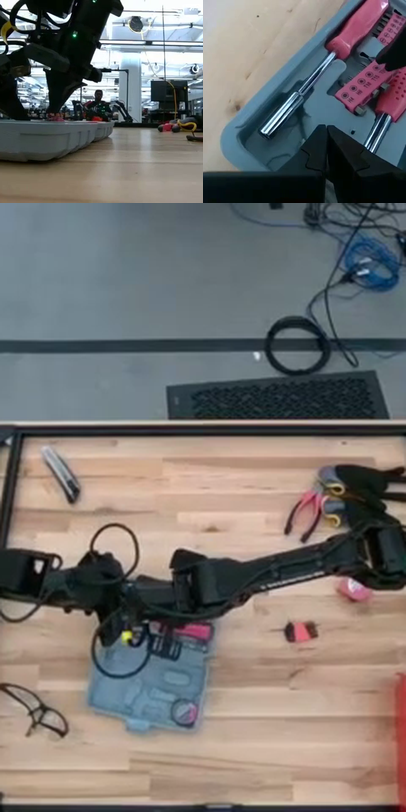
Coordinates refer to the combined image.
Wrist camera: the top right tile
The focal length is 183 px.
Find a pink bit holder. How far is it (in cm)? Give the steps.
Position in the image: (360, 87)
Opposite edges: (358, 73), (373, 90)
Apparent size = √((373 - 358)² + (90 - 73)²) = 23 px
Real size ≈ 1.6 cm
Depth = focal length · real size / apparent size = 183 · 1.6 / 23 = 12.7 cm
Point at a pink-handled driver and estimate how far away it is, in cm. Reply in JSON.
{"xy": [312, 79], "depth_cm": 12.2}
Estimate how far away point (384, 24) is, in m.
0.156
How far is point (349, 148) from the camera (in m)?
0.075
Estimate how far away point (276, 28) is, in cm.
13.6
